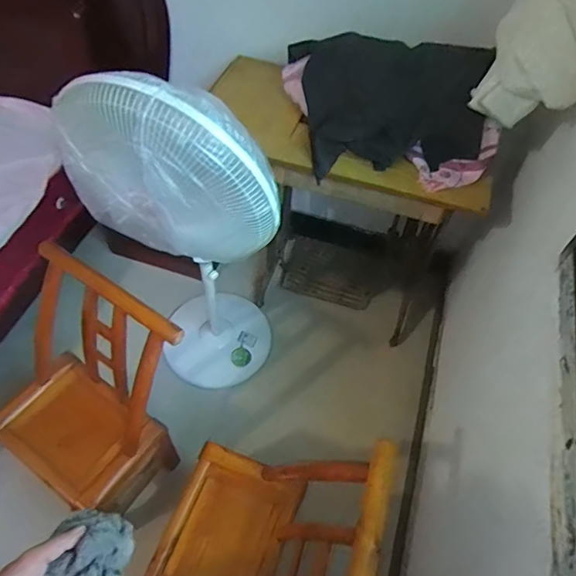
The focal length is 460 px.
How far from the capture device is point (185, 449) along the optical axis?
4.732 feet

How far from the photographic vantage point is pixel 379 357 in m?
1.652

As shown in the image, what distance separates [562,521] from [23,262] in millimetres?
1337

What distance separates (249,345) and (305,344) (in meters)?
0.203

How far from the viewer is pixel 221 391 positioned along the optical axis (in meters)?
1.534

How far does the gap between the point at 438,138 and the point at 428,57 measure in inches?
7.36

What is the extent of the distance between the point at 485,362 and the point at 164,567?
0.907m

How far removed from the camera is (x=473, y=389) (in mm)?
1194

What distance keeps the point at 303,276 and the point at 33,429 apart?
1085 millimetres

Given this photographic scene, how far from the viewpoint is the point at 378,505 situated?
0.751 metres

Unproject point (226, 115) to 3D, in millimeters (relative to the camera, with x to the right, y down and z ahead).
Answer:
(-93, -260, 701)

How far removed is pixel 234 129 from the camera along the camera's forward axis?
2.292 ft

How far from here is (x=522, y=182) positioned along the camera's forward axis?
1.253 meters

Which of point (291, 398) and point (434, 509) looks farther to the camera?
point (291, 398)

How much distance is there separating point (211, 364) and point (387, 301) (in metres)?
0.711

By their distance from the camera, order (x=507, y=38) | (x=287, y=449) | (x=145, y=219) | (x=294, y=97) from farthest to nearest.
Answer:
1. (x=287, y=449)
2. (x=294, y=97)
3. (x=507, y=38)
4. (x=145, y=219)

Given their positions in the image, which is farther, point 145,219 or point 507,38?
point 507,38

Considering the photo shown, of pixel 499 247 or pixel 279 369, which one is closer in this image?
pixel 499 247

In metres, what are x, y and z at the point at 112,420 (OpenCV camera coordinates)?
(-0.408, 0.307, 1.062)

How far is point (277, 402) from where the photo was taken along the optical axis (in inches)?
60.83

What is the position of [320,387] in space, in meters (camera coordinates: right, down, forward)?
(0.113, 0.347, 1.595)

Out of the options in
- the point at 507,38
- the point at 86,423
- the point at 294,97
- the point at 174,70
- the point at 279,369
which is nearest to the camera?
the point at 507,38

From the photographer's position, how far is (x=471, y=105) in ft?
3.267
